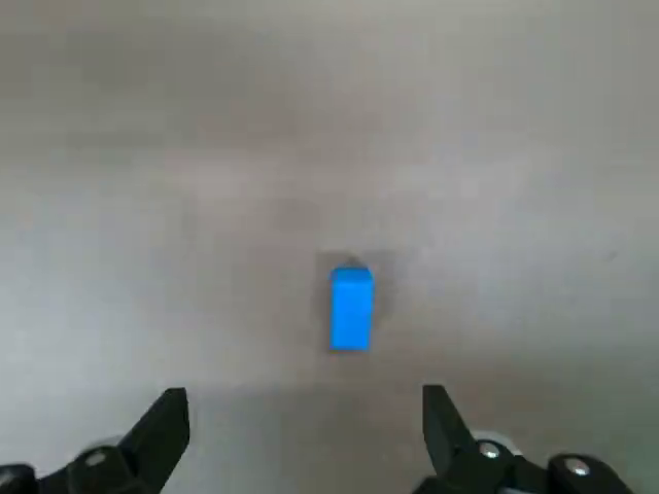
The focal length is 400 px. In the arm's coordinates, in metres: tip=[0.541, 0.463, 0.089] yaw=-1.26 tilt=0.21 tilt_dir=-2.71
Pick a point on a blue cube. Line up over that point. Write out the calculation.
Blue cube: pixel (351, 307)
Going straight down, the gripper lands at: (312, 299)
Gap right in the picture: about 0.020 m
Gap up in the picture: about 0.006 m
Picture right, in the arm's axes = (cos(yaw), sin(yaw)) = (cos(-1.26), sin(-1.26)) = (0.306, -0.952)
Picture up, in the arm's axes = (-sin(yaw), cos(yaw)) = (0.952, 0.306)
Move = gap right * picture right + gap up * picture up = 0.020 * (0.306, -0.952) + 0.006 * (0.952, 0.306) = (0.012, -0.017) m
New position = tip + move = (0.541, 0.463) + (0.012, -0.017) = (0.553, 0.446) m
Distance to move = sqrt(0.012^2 + (-0.017)^2) = 0.021 m
Lined up already (within 0.02 m)? 0.021 >= 0.02, so no
